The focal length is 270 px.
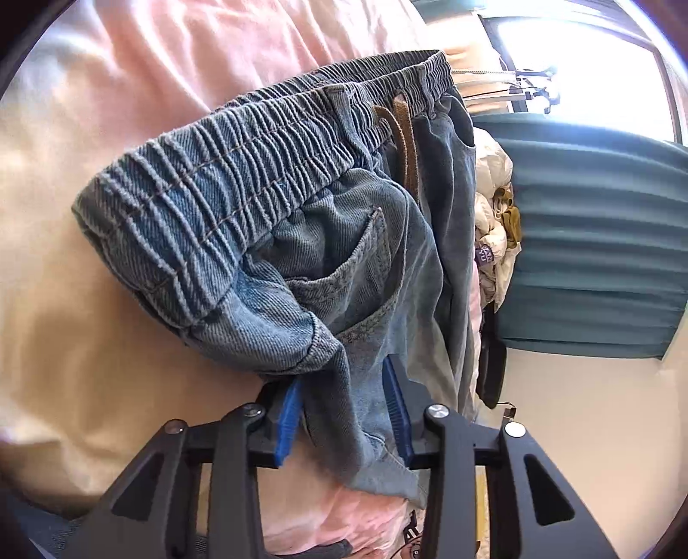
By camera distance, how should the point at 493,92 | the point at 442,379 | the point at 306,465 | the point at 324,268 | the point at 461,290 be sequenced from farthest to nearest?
the point at 493,92, the point at 442,379, the point at 461,290, the point at 306,465, the point at 324,268

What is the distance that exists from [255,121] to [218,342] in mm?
75

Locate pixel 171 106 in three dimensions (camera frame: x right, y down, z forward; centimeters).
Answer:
(-6.6, -7.2, 6.6)

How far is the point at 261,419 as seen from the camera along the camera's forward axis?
0.241 ft

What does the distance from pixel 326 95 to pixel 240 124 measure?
5.5 cm

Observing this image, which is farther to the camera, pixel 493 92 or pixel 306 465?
pixel 493 92

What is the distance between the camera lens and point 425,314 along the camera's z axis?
0.942 ft

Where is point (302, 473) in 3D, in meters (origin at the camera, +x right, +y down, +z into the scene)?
(-0.030, 0.131, 0.159)

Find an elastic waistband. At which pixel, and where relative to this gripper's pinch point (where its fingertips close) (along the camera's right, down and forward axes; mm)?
(267, 224), offset (-25, -58, -46)

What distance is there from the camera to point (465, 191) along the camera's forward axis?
25.9 centimetres

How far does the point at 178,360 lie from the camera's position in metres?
0.09

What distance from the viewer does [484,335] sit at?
1.84 metres

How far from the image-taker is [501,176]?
3.192 ft

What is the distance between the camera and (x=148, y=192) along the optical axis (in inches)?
1.91

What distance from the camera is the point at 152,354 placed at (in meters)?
0.08

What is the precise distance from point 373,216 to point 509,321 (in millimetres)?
2083

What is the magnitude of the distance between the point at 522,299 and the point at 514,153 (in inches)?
40.04

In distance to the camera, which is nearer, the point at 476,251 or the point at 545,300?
the point at 476,251
